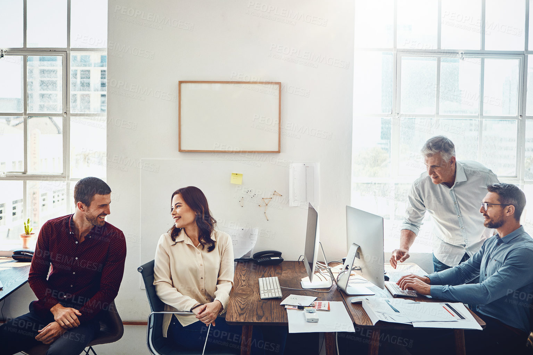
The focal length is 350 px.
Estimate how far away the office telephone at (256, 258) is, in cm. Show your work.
Edges: (234, 259), (283, 259)
True size across the view ≈ 38.2 cm
Size in the image = 283 - 234 = 49 px
Depth = focal length · true size / size in the image = 350 · 38.2 / 49 = 272.9 cm
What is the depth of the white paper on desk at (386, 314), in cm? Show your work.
Edges: (362, 300), (411, 323)
True size across the view ≈ 28.1 cm
Size in the image = √((411 - 362)² + (323 - 300)²) = 54 px
Depth = focal length · true size / size in the image = 350 · 28.1 / 54 = 182.1 cm
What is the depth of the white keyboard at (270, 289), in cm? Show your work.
Edges: (259, 287), (280, 287)
True size across the view ≈ 13.3 cm
Size in the image = 280 - 259 = 21 px
Depth = focal length · true size / size in the image = 350 · 13.3 / 21 = 221.7 cm
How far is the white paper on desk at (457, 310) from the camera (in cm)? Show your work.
Edges: (412, 324), (481, 326)
True size across the view ≈ 34.0 cm
Size in the image = √((481 - 412)² + (326 - 324)²) = 69 px
Depth = focal length · true size / size in the image = 350 · 34.0 / 69 = 172.5 cm
